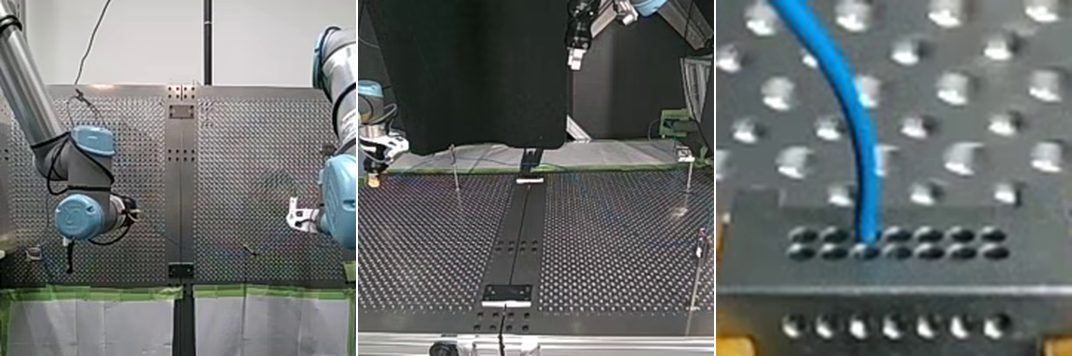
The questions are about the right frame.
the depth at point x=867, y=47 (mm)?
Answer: ~226 mm.
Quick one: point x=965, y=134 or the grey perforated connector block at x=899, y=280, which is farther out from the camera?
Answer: Point x=965, y=134.
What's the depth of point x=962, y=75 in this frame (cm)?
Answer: ~23.0 cm.
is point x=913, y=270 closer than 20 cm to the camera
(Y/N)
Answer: Y.
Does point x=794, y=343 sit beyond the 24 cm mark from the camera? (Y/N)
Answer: N.
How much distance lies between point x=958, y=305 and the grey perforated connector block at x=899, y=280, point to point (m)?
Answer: ~0.007 m.
